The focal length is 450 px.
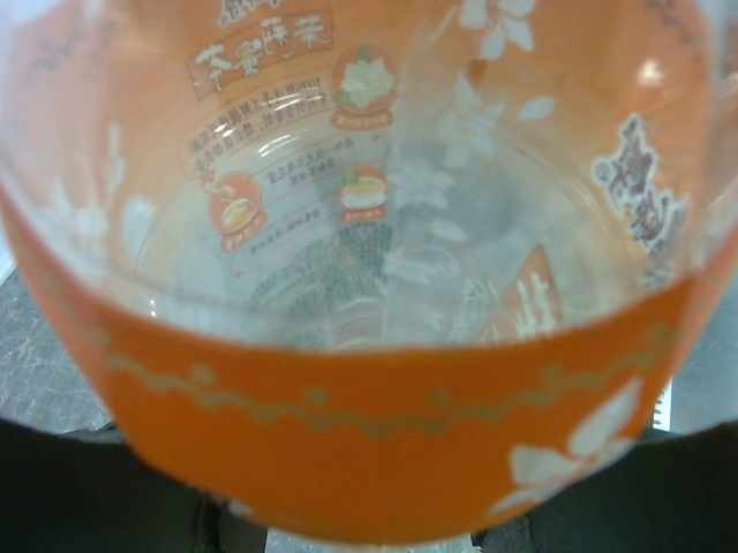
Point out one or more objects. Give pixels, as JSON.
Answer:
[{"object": "orange bottle", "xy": [369, 449]}]

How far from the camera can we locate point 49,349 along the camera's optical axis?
0.552 meters

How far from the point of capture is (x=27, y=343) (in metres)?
0.559

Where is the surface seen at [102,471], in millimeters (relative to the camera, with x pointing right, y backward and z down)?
(-20, -32, 14)

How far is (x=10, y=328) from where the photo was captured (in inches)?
22.56

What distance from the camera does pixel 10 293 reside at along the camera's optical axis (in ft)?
1.967

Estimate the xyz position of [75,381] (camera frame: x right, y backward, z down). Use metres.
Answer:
(-0.354, -0.528, 0.122)

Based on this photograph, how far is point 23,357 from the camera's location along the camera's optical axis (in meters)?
0.551

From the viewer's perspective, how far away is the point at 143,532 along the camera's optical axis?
2.9 cm

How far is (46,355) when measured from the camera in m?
0.549

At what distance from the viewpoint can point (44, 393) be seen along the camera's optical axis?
0.525 metres
